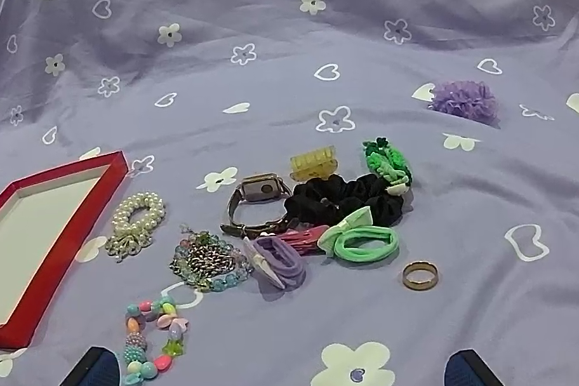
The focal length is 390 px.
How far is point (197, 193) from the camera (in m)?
0.373
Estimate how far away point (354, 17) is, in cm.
53.1
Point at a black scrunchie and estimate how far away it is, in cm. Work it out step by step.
Pixel: (319, 202)
Edges: (286, 199), (402, 200)
Span in the image = √((402 − 286)² + (200 − 199)²) = 116 px
True span ≈ 8.8 cm
Depth = focal length × true span ÷ span in the image = 390 × 8.8 ÷ 116 = 29.6 cm
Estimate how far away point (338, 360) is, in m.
0.194
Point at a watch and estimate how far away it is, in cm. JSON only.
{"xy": [258, 188], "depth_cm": 33.8}
